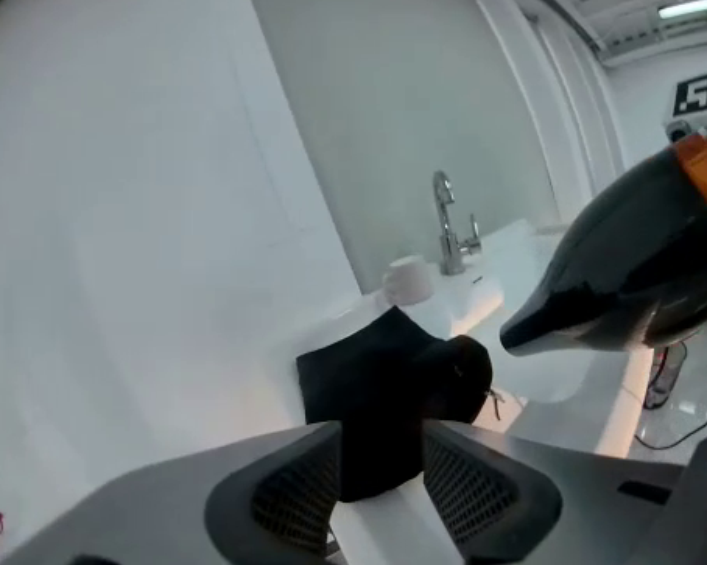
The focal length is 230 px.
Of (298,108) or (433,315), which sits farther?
(298,108)

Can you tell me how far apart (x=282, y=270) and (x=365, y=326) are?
21.0 centimetres

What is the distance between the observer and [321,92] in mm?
643

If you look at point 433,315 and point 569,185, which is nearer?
point 433,315

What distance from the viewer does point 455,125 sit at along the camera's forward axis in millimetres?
838

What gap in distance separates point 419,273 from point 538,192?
1243 millimetres

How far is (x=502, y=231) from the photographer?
755 millimetres

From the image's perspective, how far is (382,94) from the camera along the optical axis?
0.714 metres

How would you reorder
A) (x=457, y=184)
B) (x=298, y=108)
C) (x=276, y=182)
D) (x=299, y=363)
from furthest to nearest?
(x=457, y=184) → (x=298, y=108) → (x=276, y=182) → (x=299, y=363)

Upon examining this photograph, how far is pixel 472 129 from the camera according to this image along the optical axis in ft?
2.879

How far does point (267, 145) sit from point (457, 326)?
57.4cm

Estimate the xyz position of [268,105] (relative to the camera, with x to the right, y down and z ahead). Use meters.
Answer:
(-0.193, -0.394, 0.456)

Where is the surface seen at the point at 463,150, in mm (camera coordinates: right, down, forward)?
(435, -557, 849)

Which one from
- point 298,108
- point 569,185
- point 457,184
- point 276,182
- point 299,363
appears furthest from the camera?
point 569,185

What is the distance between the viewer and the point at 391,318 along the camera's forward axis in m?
0.465

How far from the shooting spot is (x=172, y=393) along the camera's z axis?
0.400 metres

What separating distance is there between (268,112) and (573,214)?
177.4cm

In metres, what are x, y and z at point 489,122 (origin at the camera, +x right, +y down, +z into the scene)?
(0.636, -0.806, 0.932)

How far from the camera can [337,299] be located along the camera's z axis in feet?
1.716

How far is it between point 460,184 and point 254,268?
79.7 cm

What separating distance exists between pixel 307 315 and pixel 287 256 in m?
0.132

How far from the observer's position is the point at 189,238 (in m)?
0.420

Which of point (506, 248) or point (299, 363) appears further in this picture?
point (506, 248)
